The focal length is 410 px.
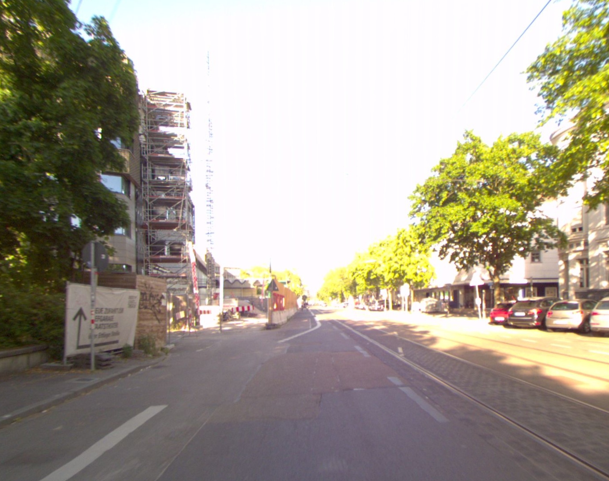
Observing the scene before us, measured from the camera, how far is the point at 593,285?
23515 mm

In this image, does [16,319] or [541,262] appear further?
[541,262]

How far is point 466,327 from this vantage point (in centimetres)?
2388

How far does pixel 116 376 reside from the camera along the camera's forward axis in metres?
9.45

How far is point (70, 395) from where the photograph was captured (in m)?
7.65

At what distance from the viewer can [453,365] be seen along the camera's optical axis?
388 inches

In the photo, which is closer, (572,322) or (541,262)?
(572,322)

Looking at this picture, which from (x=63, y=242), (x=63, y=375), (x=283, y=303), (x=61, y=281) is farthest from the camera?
(x=283, y=303)

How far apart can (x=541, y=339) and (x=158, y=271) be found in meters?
35.3

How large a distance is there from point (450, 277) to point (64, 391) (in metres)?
46.5

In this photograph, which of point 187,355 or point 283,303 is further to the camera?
point 283,303

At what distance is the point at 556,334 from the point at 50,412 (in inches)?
765

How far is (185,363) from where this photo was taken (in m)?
11.7

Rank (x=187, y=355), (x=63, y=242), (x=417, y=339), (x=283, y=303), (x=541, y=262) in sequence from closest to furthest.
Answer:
1. (x=63, y=242)
2. (x=187, y=355)
3. (x=417, y=339)
4. (x=283, y=303)
5. (x=541, y=262)

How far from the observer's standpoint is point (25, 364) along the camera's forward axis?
9.19 m

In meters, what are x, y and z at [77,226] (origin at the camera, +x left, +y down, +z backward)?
(7.09, -0.30, -13.74)

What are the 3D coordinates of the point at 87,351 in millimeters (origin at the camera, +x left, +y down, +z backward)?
(5301, 2812, -10185)

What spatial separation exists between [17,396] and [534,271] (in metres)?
43.8

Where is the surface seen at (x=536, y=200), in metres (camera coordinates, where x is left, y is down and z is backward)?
(-12.90, -2.09, -22.02)

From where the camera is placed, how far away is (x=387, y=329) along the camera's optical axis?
23.0m

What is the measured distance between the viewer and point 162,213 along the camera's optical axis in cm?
3572

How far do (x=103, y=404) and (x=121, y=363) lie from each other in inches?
172

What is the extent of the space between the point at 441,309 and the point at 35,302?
132 ft
